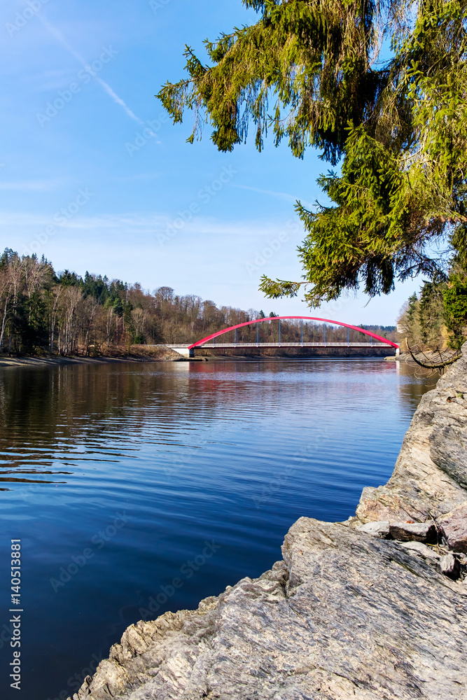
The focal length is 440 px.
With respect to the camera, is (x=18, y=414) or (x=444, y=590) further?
(x=18, y=414)

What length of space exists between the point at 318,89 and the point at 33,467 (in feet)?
28.0

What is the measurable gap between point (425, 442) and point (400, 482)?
0.56 meters

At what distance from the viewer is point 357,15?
525cm

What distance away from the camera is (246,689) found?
2271mm

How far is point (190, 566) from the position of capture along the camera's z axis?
5039 millimetres

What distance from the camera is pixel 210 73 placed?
6035 mm

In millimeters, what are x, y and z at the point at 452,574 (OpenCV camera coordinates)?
(1500, 1536, 3033)

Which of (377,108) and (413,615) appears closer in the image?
(413,615)

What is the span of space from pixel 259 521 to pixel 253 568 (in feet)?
4.98

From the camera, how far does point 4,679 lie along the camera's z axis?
329 centimetres

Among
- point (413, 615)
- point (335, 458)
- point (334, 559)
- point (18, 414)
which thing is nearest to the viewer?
point (413, 615)

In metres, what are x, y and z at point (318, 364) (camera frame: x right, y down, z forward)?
(14.42, 2.42, 74.81)

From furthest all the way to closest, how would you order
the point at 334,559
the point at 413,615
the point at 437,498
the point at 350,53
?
the point at 350,53 → the point at 437,498 → the point at 334,559 → the point at 413,615

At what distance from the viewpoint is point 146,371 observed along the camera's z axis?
162ft

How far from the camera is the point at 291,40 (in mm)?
5211

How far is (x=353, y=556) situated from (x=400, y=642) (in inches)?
30.1

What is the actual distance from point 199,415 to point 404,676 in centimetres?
1553

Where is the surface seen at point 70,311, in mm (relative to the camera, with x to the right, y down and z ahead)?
(-23192, -5425, 63000)

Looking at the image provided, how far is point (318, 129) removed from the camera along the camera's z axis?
5.90 meters

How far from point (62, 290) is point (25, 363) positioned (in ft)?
63.7

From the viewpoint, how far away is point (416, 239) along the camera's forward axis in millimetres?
5812

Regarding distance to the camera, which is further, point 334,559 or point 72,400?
point 72,400
